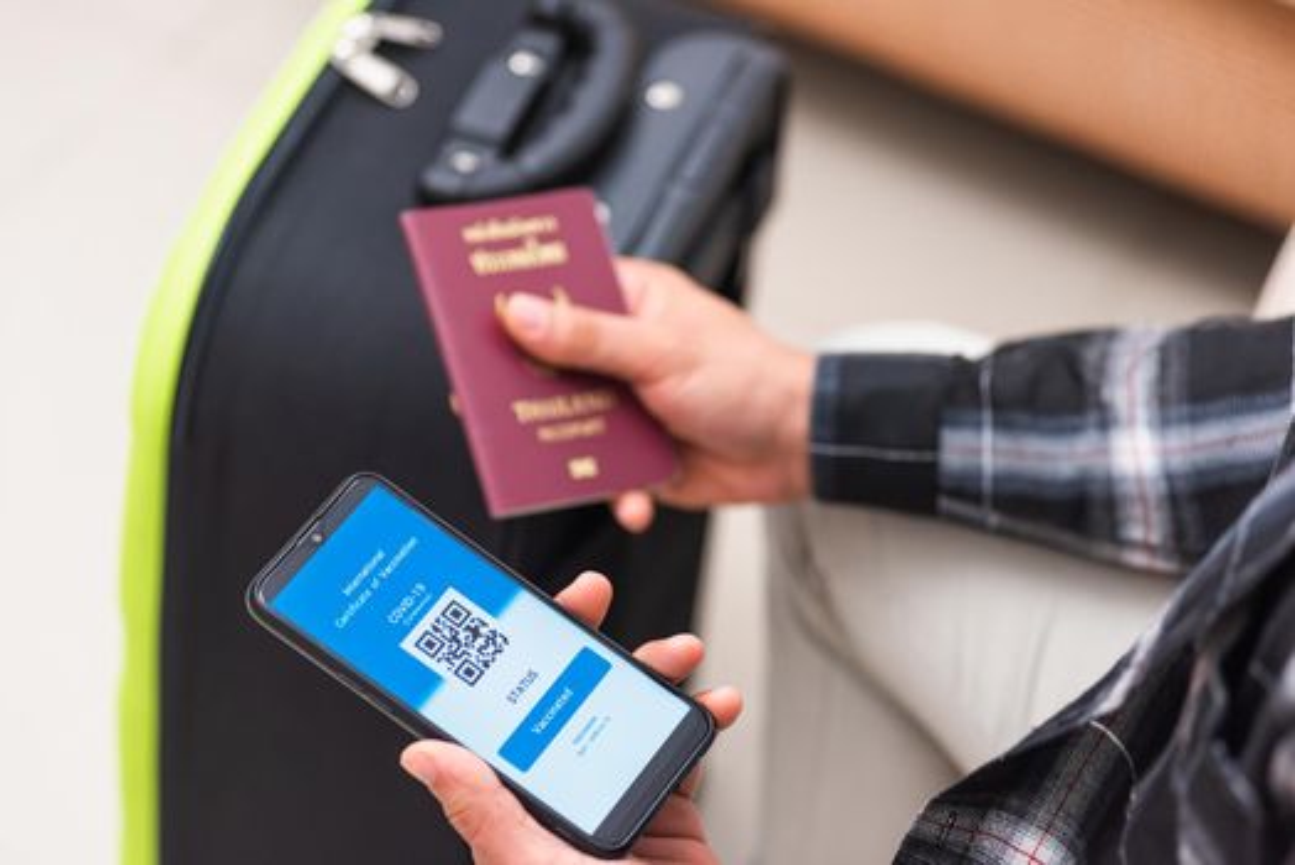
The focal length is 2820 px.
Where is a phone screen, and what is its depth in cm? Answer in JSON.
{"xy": [478, 658], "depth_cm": 94.1}
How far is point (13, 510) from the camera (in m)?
1.391
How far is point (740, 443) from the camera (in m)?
1.124
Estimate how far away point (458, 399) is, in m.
1.066
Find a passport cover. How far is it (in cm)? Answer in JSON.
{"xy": [515, 389], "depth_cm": 107.9}
